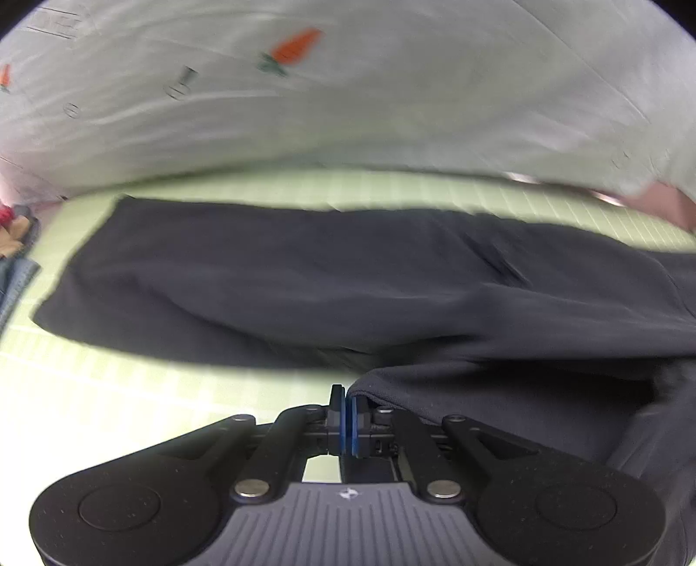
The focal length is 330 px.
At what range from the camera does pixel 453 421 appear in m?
0.093

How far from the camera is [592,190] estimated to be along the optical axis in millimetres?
408

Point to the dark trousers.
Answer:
(331, 279)

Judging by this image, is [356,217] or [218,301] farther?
[356,217]

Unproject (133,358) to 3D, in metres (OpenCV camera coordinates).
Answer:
(-0.208, 0.047, 0.255)

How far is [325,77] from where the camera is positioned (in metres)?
0.278

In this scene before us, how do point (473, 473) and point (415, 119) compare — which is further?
point (415, 119)

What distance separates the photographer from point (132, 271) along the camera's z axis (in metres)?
0.300

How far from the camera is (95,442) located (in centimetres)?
20.4

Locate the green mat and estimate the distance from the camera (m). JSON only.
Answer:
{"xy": [109, 392], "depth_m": 0.233}

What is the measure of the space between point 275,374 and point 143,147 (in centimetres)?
39.2

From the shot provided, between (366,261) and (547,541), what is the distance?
10.36 inches

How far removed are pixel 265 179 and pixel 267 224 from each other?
0.127 m

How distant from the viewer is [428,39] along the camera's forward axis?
0.751 ft

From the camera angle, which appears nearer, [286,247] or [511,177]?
[286,247]

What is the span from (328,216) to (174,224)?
0.681 feet

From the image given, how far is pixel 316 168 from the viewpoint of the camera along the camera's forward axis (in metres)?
0.424

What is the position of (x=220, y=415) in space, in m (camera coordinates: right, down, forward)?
(-0.100, 0.081, 0.224)

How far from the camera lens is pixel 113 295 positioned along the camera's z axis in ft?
0.962
